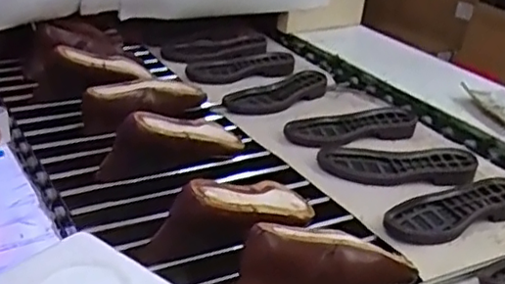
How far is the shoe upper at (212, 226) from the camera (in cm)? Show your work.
Opposite edges: (132, 254), (312, 206)
Real size ≈ 26.3 cm
Size in the image = √((312 - 132)² + (254 - 206)²) = 186 px
Focal length ≈ 620 px
Depth = focal length × real size / size in the image = 620 × 26.3 / 186 = 87.7 cm
